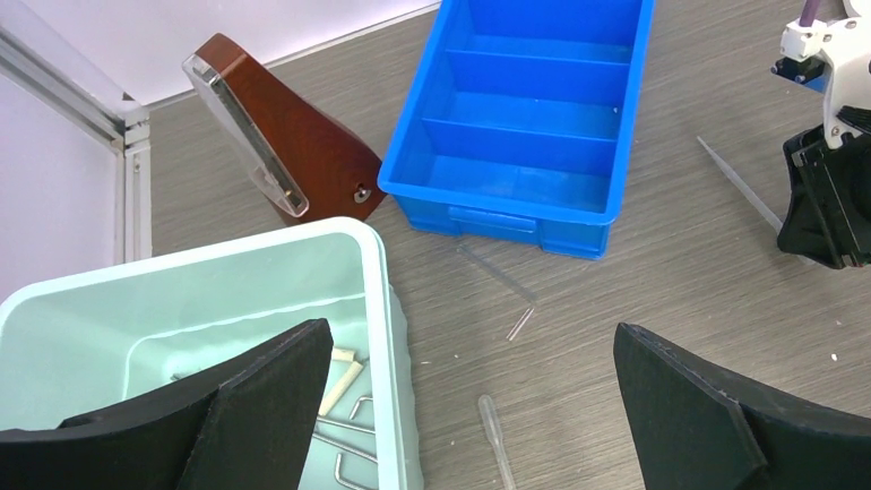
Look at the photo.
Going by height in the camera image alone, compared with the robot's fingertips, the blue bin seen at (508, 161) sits higher.
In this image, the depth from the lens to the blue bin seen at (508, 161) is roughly 48.3 cm.
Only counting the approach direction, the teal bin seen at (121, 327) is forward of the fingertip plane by 14.8 cm.
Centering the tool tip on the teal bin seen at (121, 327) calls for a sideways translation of 30.1 cm left.
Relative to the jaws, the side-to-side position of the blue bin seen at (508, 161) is 3.3 cm right.
